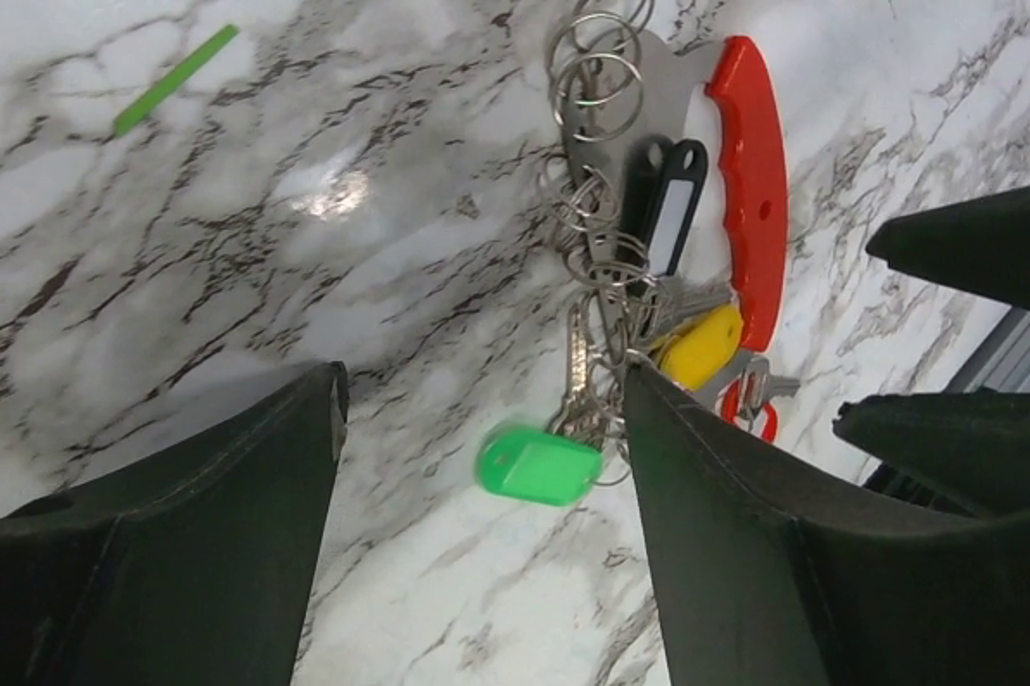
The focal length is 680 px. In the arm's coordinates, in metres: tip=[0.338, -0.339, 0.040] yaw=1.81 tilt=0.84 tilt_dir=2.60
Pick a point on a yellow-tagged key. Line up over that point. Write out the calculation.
Yellow-tagged key: at (697, 355)
Going straight down, the gripper lands at: (426, 347)
Gap right in the picture ≈ 0.098 m
Gap up in the picture ≈ -0.026 m
Picture right, in the arm's axes = (cos(yaw), sin(yaw)) = (cos(1.81), sin(1.81)) = (-0.237, 0.972)
Picture up, in the arm's axes = (-sin(yaw), cos(yaw)) = (-0.972, -0.237)
Move = gap right * picture right + gap up * picture up = 0.098 * (-0.237, 0.972) + (-0.026) * (-0.972, -0.237) = (0.002, 0.101) m
New position = tip + move = (0.338, -0.339) + (0.002, 0.101) = (0.340, -0.238) m
Length of the move = sqrt(0.002^2 + 0.101^2) = 0.101 m
Lined up before the move (within 0.02 m)? 0.101 >= 0.02, so no
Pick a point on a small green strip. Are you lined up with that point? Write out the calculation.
Small green strip: at (132, 116)
Going straight down, the gripper lands at: (426, 347)
Gap right in the picture ≈ -0.056 m
Gap up in the picture ≈ 0.057 m
Picture right, in the arm's axes = (cos(yaw), sin(yaw)) = (cos(1.81), sin(1.81)) = (-0.237, 0.972)
Picture up, in the arm's axes = (-sin(yaw), cos(yaw)) = (-0.972, -0.237)
Move = gap right * picture right + gap up * picture up = -0.056 * (-0.237, 0.972) + 0.057 * (-0.972, -0.237) = (-0.042, -0.068) m
New position = tip + move = (0.338, -0.339) + (-0.042, -0.068) = (0.296, -0.407) m
Length of the move = sqrt((-0.042)^2 + (-0.068)^2) = 0.080 m
Lined up (within 0.02 m)? 0.080 >= 0.02, so no
